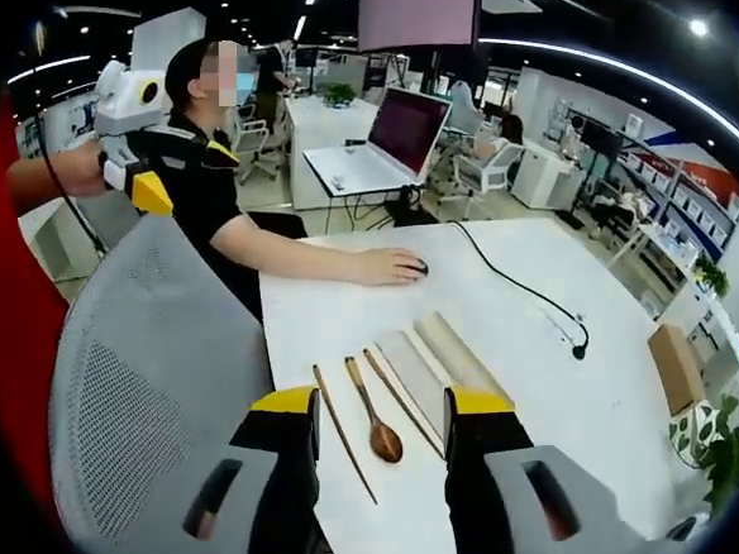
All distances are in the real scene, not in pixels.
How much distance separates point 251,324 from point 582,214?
4.945 meters

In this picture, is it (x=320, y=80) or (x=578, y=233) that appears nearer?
(x=578, y=233)

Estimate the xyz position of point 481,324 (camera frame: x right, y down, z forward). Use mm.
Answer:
(225, 97, 502)

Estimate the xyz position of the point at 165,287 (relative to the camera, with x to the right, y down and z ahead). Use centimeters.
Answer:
(-24.5, 1.4, 25.3)

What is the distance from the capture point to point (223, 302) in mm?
362

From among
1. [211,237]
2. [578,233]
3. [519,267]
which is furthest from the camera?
[578,233]

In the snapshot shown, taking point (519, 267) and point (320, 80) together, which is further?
point (320, 80)

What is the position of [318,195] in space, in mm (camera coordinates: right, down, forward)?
(-460, -728, 2291)

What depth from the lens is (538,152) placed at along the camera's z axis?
275.9 centimetres

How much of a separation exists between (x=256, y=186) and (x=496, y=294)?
2.633 m

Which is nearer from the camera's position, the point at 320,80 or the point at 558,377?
the point at 558,377

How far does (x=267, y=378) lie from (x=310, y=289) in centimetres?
19.6

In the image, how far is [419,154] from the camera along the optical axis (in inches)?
26.53

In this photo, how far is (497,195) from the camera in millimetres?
3247

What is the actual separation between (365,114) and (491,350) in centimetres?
266.8

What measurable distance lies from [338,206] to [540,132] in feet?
15.333

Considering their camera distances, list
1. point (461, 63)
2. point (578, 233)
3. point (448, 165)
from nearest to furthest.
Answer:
1. point (461, 63)
2. point (448, 165)
3. point (578, 233)

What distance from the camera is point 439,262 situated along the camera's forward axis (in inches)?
25.13

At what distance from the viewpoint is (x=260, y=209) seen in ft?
7.170

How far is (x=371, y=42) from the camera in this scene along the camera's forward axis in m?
0.628

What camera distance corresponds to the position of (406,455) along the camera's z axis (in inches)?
12.09

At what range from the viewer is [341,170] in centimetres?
72.3

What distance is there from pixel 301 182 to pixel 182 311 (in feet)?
6.958
